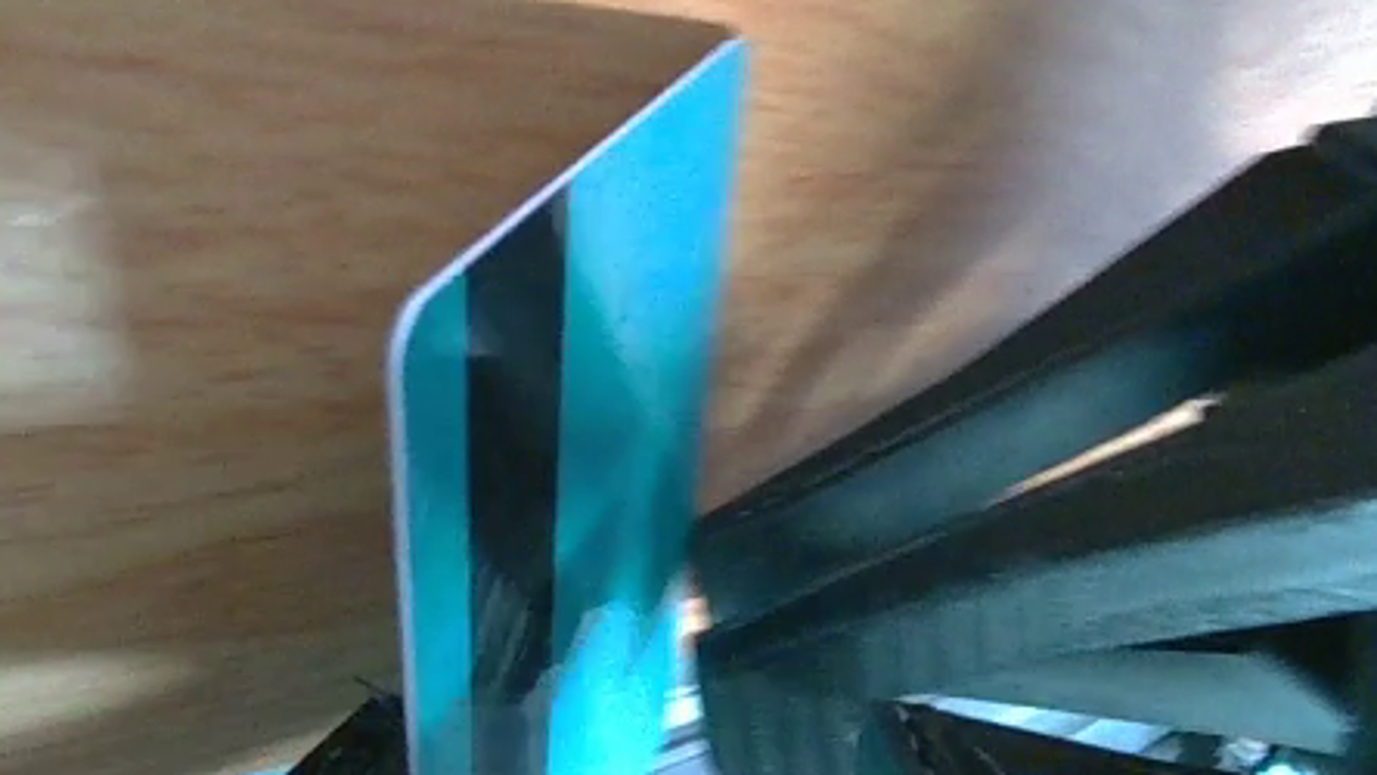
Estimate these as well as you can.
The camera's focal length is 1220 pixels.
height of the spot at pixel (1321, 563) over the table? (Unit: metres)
0.052 metres.
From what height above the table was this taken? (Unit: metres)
0.068 metres.
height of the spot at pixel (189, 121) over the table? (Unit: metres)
0.000 metres.
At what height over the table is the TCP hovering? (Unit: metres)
0.023 metres.
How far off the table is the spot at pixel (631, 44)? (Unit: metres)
0.000 metres.
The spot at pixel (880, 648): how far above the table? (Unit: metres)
0.028 metres.
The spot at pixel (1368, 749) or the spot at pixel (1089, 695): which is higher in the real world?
The spot at pixel (1368, 749).
